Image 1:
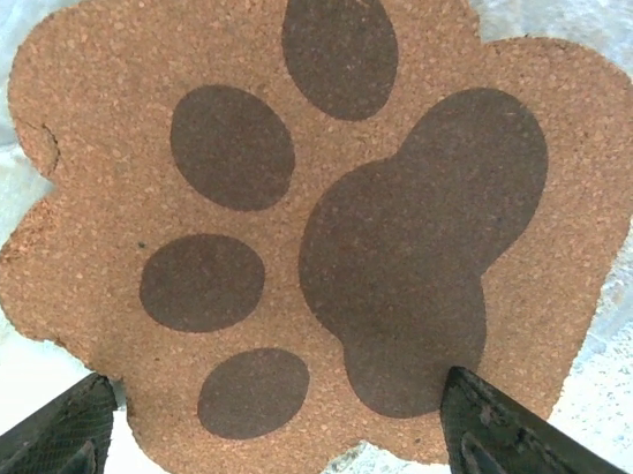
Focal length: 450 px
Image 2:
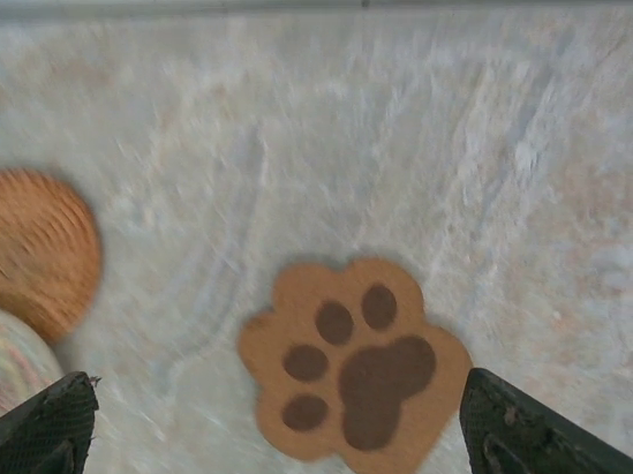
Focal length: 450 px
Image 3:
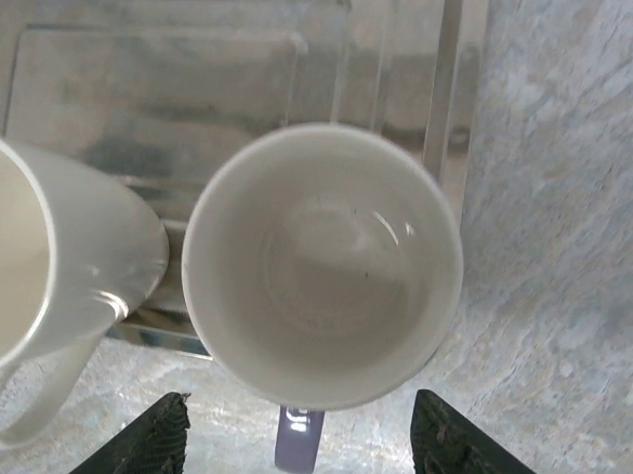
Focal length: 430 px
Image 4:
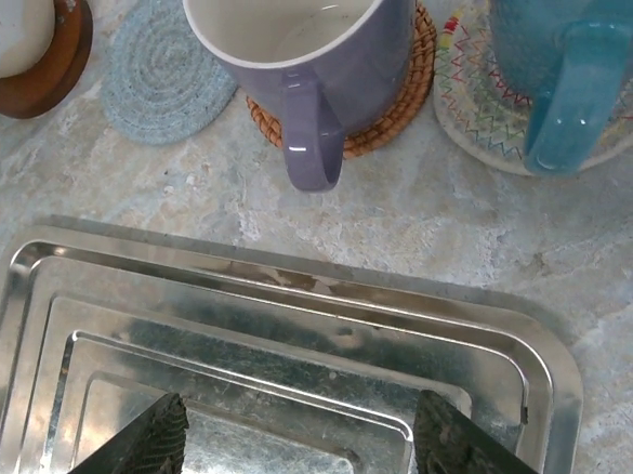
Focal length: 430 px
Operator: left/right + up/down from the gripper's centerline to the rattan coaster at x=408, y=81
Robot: Correction is 2.3 in to the right and 2.4 in up.
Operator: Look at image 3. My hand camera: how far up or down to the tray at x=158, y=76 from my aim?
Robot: Looks like 2.5 in up.
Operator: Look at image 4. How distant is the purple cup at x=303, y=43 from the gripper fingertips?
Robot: That's about 8.2 in.
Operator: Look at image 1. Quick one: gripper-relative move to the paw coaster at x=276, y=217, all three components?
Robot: Estimate: 0.0 in to the left, 1.5 in up and 0.3 in forward.
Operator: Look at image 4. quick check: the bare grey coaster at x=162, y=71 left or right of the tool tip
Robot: left
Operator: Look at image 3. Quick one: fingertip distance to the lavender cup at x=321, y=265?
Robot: Around 4.9 in, I'd say.
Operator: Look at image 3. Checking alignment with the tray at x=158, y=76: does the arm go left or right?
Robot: Going by the photo, left.
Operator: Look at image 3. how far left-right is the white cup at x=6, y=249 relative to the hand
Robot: It's 5.2 in to the left.
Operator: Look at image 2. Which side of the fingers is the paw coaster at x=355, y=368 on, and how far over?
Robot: It's 1.7 in to the right.
